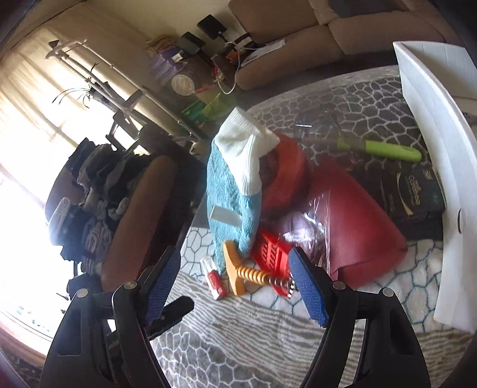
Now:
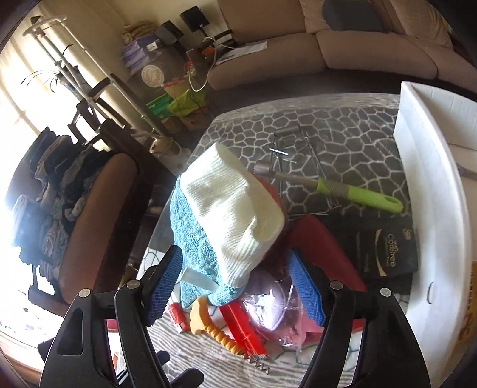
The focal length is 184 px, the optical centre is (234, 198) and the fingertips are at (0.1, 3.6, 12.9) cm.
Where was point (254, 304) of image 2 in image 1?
[286, 238]
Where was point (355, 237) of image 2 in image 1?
[379, 185]
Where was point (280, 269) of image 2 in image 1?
[308, 207]
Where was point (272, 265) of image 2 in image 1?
[300, 204]
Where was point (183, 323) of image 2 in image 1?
[220, 288]
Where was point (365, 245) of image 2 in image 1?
[387, 187]
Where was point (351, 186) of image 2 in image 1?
[368, 140]
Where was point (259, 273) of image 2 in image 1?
[291, 214]
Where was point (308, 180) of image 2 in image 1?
[329, 141]
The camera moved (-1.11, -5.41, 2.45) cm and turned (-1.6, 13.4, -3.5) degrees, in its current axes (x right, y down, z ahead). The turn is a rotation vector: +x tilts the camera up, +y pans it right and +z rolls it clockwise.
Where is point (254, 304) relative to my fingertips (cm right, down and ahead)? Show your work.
Match in image 1: (286, 238)
Lens distortion: too large to triangulate
Depth by eye ~ 14.5 cm
Right of the camera ~ 1.8 cm
Down from the camera ~ 9.5 cm
Offset = (right, down, depth) - fingertips = (1.8, 9.5, 14.5) - (0.1, 3.6, 12.9) = (1.7, 5.9, 1.6) cm
Would the fingertips close on that exact spot? no
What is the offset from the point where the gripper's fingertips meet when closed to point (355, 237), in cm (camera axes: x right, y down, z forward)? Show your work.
Match in image 1: (379, 185)
Lens distortion: too large to triangulate
Depth by eye ~ 17.1 cm
Right of the camera ~ 13.6 cm
Down from the camera ~ 4.4 cm
Offset = (right, down, depth) - fingertips = (13.6, 4.4, 17.1) - (0.1, 3.6, 12.9) = (13.5, 0.8, 4.2) cm
Would the fingertips close on that exact spot? no
